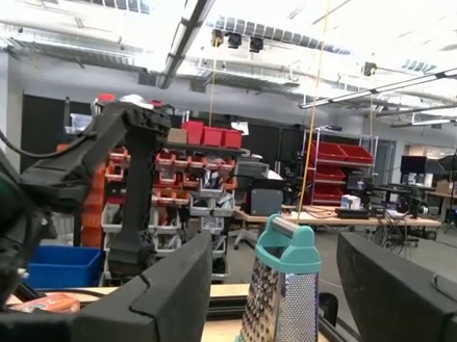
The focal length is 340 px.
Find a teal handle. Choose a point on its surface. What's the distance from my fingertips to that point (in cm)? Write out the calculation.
Where the fingertips would meet: at (273, 245), depth ≈ 10.9 cm
Teal handle: at (298, 261), depth ≈ 50.3 cm
Ahead = object depth - fingertip depth = 50.3 - 10.9 = 39.4 cm
Right of the fingertips ≈ 7.5 cm
Down from the fingertips ≈ 9.1 cm
Distance = sqrt(ahead^2 + right^2 + down^2) = sqrt(39.4^2 + 7.5^2 + 9.1^2) = 41.1 cm
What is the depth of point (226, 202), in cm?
235.9
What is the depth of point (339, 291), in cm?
309.7
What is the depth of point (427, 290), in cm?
6.5
